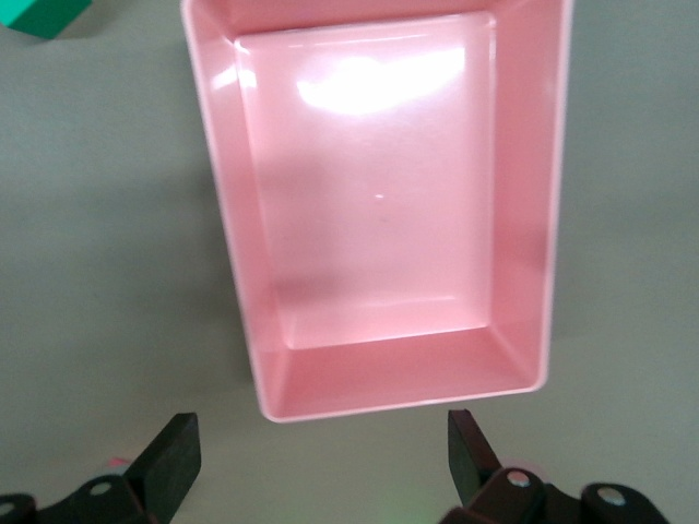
Along the gripper's forward direction, how far do the fingertips have left to the glossy pink plastic bin near 371,197?
Answer:
244 millimeters
sideways move needed to align with the glossy pink plastic bin near 371,197?
Answer:
32 millimeters to the right
camera view, up or down, to get the fingers pointed at the glossy pink plastic bin near 371,197
Answer:
up
